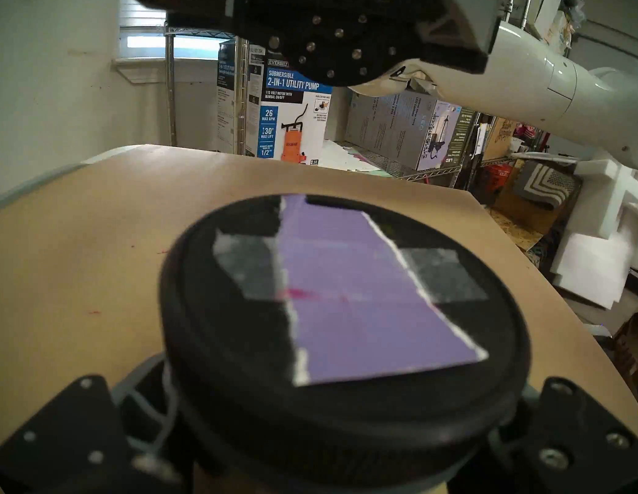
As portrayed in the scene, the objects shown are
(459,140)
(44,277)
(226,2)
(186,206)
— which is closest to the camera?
(226,2)

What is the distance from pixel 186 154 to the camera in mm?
378

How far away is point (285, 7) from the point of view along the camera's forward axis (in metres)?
0.137

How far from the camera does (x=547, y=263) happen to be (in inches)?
69.48

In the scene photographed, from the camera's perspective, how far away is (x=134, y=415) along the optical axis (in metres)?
0.064

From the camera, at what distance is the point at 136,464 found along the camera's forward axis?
4.9 cm

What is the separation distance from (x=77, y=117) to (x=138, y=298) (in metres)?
0.910

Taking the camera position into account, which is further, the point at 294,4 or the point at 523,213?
the point at 523,213

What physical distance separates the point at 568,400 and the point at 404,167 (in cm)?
122.1

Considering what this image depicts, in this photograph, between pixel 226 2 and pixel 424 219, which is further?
pixel 424 219

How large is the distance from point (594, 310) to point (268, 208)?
2.389 m

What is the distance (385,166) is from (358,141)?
249 millimetres

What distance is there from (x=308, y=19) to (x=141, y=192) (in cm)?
21.0

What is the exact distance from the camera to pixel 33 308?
130 mm

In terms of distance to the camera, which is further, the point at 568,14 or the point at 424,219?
the point at 568,14

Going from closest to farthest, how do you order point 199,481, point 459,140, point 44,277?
point 199,481 < point 44,277 < point 459,140

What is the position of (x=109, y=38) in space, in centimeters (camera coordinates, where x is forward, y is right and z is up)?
(69.0, -57.2, 57.2)

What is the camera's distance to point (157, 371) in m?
0.079

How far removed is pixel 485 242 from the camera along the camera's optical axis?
0.280 metres

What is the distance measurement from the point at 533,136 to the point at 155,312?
2.857 m

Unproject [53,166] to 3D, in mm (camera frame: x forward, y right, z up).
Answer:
(749, -762, 235)

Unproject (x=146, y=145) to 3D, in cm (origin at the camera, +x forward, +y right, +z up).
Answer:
(38.8, -23.4, 13.8)

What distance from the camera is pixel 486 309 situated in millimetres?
64
